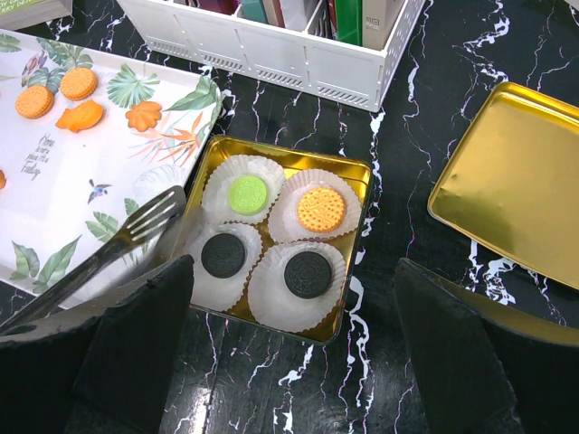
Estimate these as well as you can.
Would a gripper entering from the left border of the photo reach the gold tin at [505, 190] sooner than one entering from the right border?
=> no
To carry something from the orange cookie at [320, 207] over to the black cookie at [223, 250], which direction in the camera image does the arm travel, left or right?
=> left
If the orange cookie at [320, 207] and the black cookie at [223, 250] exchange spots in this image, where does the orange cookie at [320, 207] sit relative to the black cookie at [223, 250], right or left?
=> left
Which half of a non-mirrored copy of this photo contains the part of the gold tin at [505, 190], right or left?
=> right
